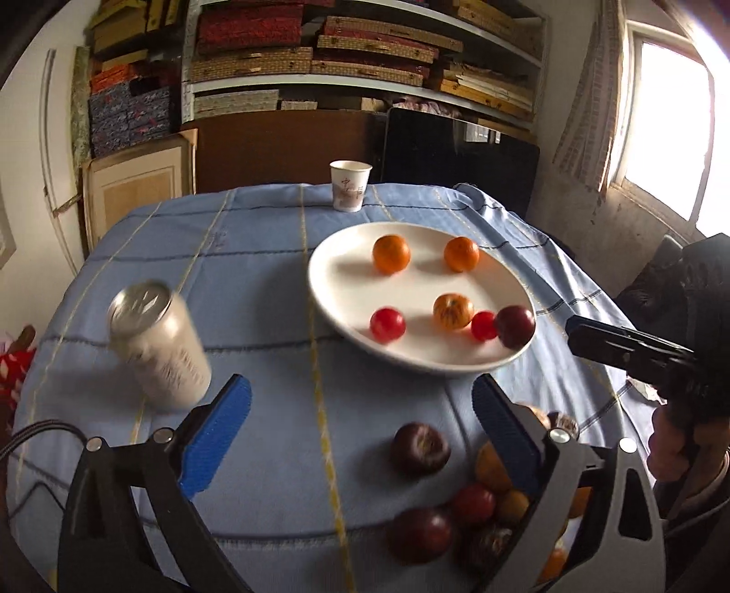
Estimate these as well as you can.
Prompt: check: width of the paper cup < 12 centimetres?
A. No
B. Yes
Response: B

Prompt: nearer the camera? the paper cup or the white plate
A. the white plate
B. the paper cup
Response: A

Prompt: Estimate the distance that separates the dark red plum at (515, 326) and the white plate at (333, 291).
A. 18.1 centimetres
B. 34.6 centimetres
Response: A

Prompt: Need depth of the striped orange fruit from the camera.
A. 13.2 centimetres
B. 25.9 centimetres
C. 18.5 centimetres
Response: B

